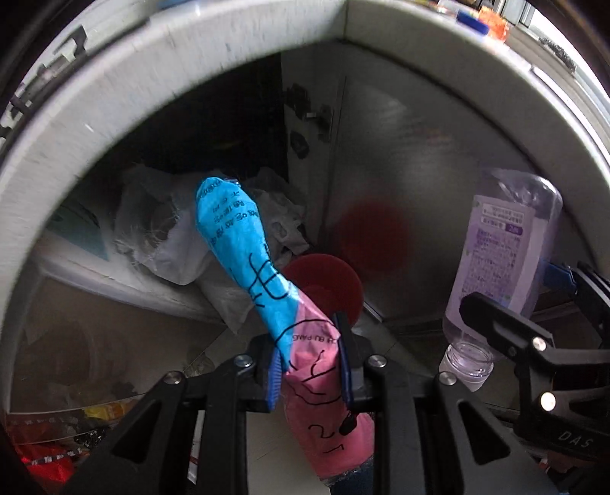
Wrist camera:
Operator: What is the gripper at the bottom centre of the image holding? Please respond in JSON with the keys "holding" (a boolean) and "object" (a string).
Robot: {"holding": true, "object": "crumpled blue and pink plastic packaging with printed text"}
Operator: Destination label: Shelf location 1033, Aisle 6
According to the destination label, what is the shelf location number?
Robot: Shelf location 1033
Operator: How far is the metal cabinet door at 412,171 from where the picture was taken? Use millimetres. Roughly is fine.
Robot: about 234 mm
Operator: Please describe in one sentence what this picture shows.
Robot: A wide-angle view shows black gripper jaws in front of an open cabinet, along with several household items.
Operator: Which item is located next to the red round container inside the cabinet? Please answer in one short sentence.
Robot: A whitish plastic bag is next to the red round container.
